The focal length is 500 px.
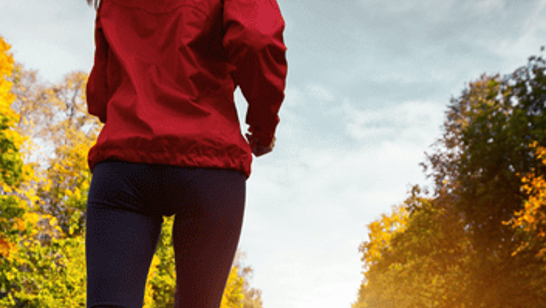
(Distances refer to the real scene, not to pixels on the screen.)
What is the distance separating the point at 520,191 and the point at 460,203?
1881 mm

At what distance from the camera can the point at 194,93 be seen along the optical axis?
5.60ft

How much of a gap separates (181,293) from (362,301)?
108ft

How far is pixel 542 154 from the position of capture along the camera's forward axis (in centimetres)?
1137

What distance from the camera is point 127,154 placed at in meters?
1.59

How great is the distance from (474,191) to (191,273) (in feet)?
47.0

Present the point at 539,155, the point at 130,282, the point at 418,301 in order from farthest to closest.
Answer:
the point at 418,301 → the point at 539,155 → the point at 130,282

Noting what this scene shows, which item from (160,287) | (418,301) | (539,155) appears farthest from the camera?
(160,287)

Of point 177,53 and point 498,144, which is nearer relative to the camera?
point 177,53

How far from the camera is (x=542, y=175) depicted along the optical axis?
38.5ft

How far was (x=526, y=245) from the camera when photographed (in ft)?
38.3

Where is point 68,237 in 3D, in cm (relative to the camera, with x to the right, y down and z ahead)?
(-608, 257, 1584)

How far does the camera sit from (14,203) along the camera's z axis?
47.7 feet

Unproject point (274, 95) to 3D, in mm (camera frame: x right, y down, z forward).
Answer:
(13, -209, 1826)

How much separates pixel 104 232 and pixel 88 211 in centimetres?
8

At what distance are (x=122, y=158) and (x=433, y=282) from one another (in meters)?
16.3

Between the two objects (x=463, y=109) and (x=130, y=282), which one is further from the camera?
(x=463, y=109)

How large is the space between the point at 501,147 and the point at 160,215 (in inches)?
554

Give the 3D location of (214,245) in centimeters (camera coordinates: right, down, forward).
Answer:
(-19, 30, 165)

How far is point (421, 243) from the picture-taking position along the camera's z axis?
18.0 m

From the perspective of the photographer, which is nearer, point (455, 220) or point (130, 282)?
point (130, 282)

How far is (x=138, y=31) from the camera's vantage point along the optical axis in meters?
1.82

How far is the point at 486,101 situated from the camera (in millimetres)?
15128
